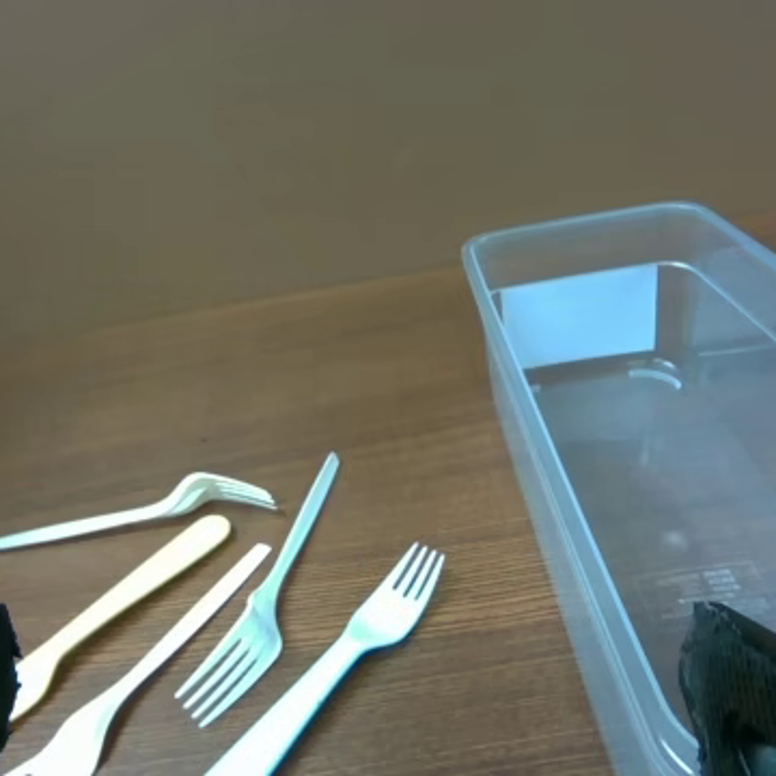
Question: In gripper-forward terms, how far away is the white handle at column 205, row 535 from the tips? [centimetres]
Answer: Something like 22.5 centimetres.

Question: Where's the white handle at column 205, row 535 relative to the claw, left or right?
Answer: Left, judging by the image.

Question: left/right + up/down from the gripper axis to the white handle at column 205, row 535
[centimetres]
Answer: Move the gripper 7.7 centimetres left and 15.7 centimetres down.

